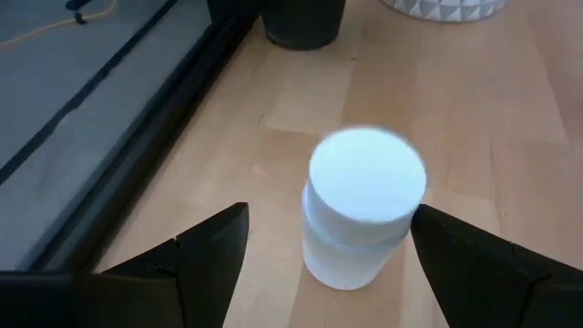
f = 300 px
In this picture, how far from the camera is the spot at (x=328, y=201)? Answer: Looks like 0.090 m.
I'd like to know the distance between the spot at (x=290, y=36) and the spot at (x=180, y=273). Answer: I'd say 0.220 m.
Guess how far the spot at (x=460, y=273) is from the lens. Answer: Estimated at 0.077 m.
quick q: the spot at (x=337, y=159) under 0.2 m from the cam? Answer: Yes.
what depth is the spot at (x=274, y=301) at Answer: That's 0.135 m.
